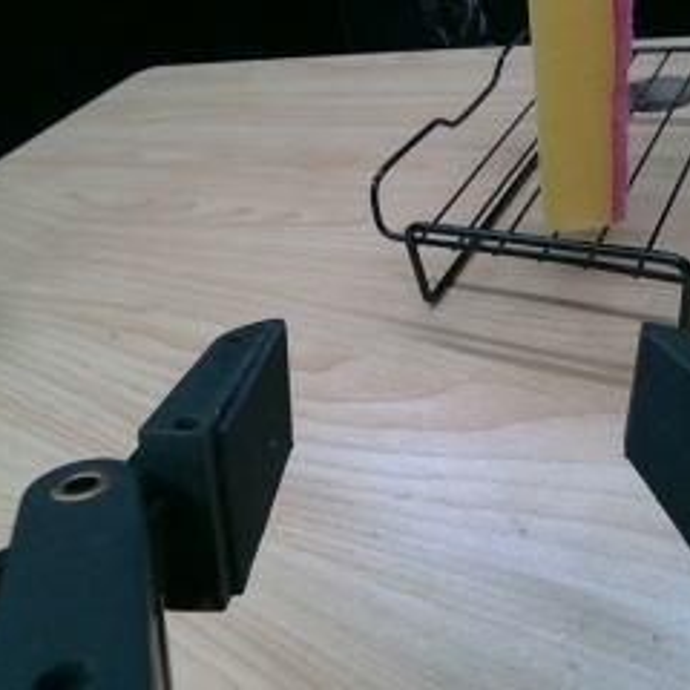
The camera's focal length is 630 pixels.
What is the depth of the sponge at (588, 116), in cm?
20.5
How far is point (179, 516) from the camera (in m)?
0.070
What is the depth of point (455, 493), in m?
0.209
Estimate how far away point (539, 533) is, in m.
0.191
